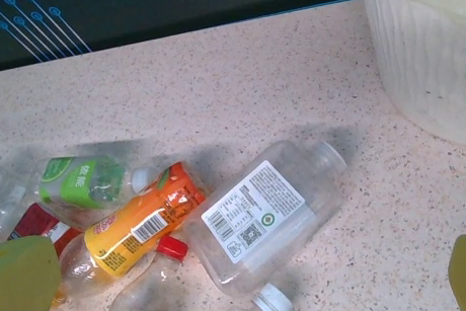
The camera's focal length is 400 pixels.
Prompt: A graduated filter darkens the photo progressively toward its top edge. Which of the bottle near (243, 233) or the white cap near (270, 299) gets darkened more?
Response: the bottle

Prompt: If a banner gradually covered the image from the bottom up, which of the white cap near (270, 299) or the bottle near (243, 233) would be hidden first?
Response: the white cap

